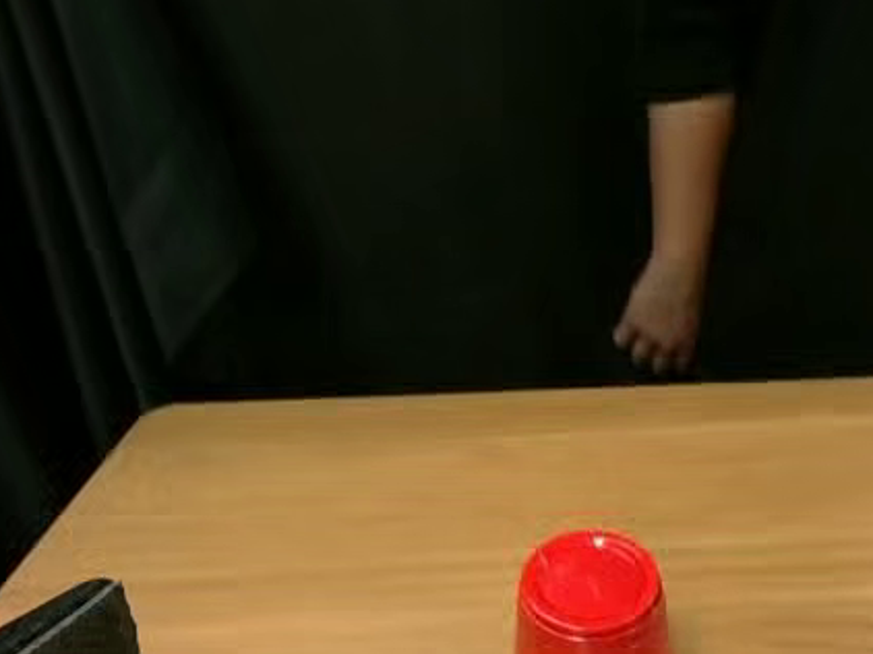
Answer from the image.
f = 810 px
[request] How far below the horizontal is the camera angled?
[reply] 27°
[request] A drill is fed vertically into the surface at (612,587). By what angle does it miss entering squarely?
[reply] 4°
